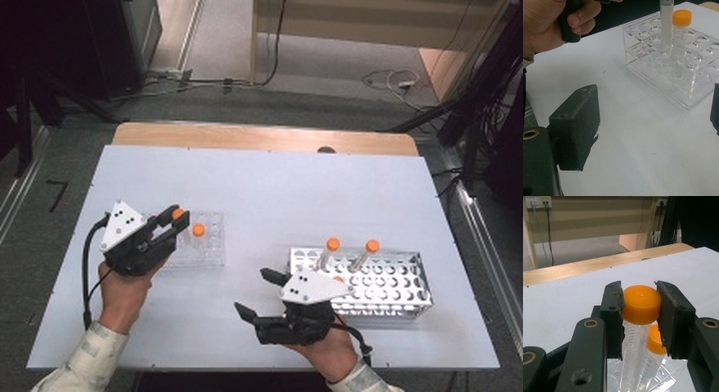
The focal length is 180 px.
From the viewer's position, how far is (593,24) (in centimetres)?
23.6

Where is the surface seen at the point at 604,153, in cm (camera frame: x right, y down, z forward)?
(-2.0, 6.9, 22.2)

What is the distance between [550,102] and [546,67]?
104 millimetres

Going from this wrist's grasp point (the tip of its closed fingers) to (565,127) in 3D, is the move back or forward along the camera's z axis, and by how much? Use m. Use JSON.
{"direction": "back", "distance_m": 0.038}

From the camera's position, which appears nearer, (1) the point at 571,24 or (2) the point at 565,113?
(2) the point at 565,113

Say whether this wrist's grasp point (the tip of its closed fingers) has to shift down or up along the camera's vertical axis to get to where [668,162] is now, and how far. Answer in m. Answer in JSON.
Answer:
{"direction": "down", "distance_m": 0.069}

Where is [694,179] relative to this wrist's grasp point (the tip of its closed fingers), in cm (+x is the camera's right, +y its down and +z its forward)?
(5.6, 8.2, 7.3)

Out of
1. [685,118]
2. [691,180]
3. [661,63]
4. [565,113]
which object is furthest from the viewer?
[661,63]

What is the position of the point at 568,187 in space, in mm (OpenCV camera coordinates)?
(-57, 98, 202)

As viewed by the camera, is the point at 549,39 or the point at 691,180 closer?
the point at 691,180

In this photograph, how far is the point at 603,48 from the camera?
392 millimetres

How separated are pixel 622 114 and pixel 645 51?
0.110 metres

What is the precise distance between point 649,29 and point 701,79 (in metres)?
0.113

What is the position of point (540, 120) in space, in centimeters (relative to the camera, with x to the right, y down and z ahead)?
(-11.6, 3.3, 27.6)

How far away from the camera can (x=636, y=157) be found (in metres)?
0.212

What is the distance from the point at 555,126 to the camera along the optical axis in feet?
0.240

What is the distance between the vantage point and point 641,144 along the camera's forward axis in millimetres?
223

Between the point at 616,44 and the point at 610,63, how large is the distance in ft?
0.227

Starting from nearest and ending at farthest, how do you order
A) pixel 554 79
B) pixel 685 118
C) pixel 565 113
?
pixel 565 113
pixel 685 118
pixel 554 79

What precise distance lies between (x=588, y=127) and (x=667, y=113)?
0.596 feet

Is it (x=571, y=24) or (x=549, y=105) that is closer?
(x=571, y=24)

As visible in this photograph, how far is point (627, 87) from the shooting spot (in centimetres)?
29.8

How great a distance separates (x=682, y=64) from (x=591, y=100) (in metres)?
0.162

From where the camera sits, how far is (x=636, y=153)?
21.5 cm

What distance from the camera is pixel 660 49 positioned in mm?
243

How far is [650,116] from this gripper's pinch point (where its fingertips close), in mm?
142

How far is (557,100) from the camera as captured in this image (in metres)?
0.300
